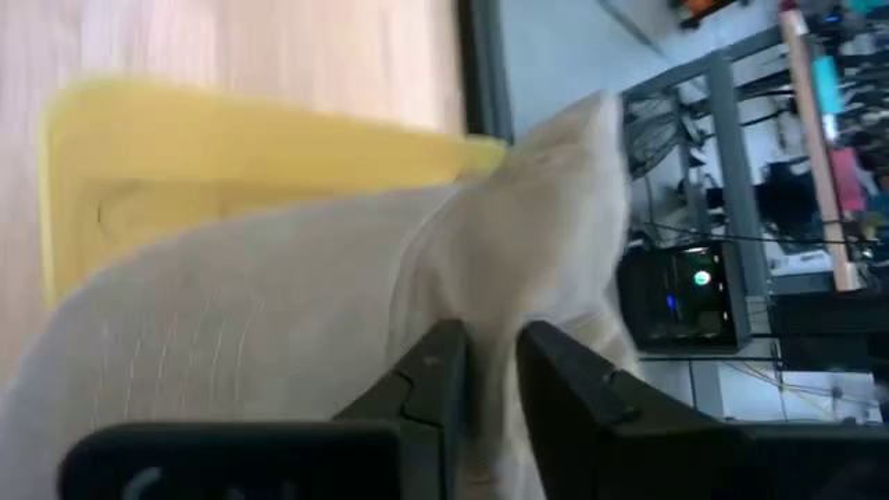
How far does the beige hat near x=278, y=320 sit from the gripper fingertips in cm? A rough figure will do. 5
